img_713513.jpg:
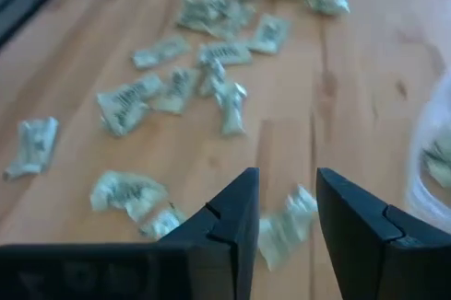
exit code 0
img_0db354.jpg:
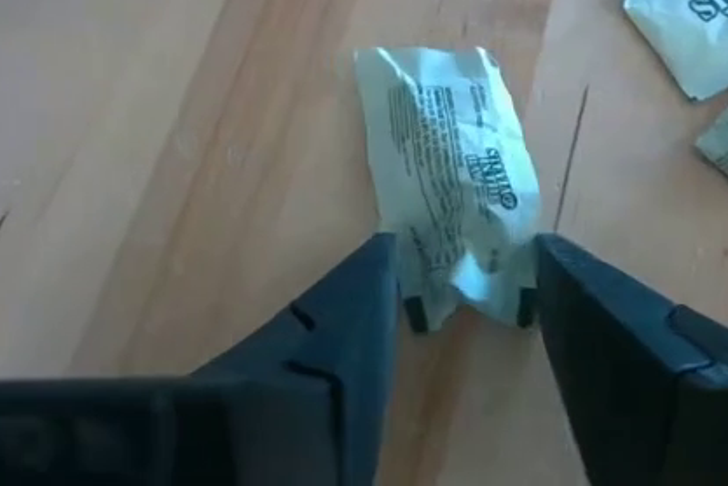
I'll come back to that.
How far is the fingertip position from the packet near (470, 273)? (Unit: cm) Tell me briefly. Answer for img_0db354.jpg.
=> Distance from the fingertips to the packet near (470, 273): 0.8 cm.
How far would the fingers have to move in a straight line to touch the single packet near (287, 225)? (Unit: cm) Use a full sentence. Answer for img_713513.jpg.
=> From the end effector fingertips to the single packet near (287, 225) it is 9.9 cm.
